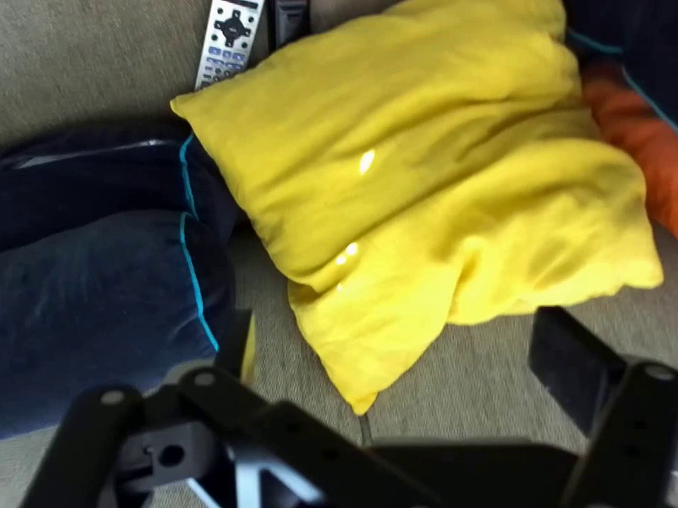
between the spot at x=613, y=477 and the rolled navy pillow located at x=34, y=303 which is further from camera the rolled navy pillow located at x=34, y=303
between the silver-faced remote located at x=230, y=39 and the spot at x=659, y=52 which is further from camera the silver-faced remote located at x=230, y=39
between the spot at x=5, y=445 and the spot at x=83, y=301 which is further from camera the spot at x=5, y=445
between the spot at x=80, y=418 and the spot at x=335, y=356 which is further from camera the spot at x=335, y=356
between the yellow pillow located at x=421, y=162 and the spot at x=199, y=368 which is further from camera the yellow pillow located at x=421, y=162
